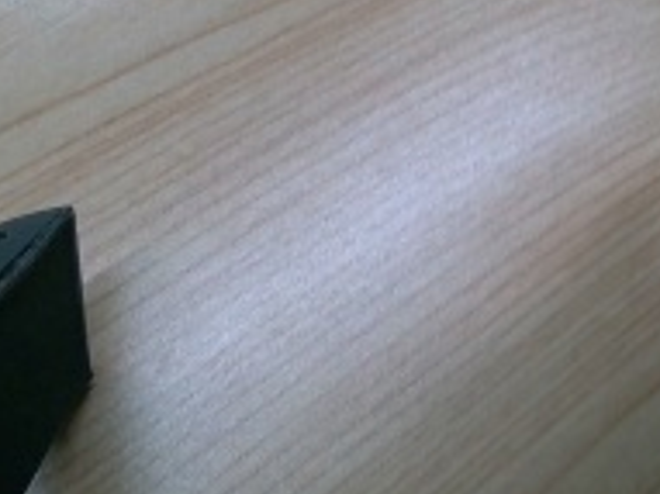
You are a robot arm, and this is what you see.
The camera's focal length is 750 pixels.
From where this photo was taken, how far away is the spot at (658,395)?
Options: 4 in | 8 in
4 in
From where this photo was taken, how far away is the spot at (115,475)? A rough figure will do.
4 in
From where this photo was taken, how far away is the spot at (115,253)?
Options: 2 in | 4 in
4 in
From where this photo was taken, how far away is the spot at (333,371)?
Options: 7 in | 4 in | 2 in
4 in
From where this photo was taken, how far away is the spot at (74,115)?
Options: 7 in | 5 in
5 in
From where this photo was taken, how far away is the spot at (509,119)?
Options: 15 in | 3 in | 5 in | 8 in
5 in
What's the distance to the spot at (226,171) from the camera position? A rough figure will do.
4 in
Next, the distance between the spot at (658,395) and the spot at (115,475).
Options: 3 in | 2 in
3 in
